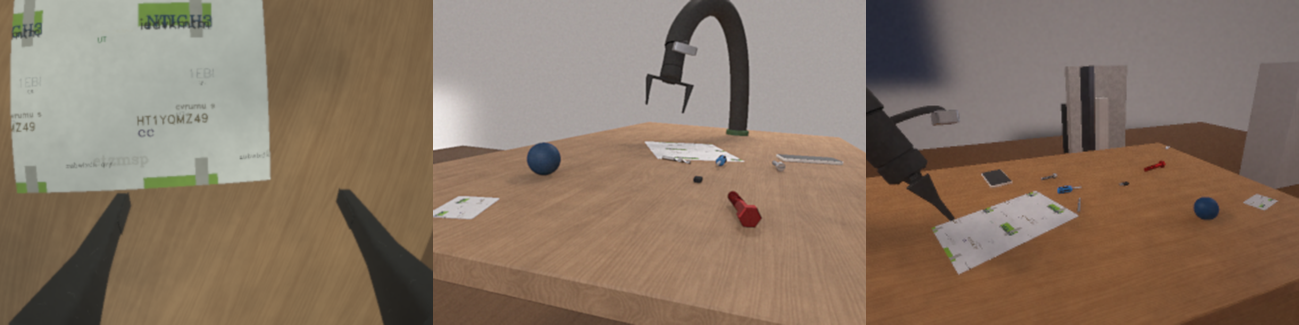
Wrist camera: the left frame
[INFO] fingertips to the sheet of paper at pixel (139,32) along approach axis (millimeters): 127
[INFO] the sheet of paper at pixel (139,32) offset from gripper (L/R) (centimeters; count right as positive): -6.9
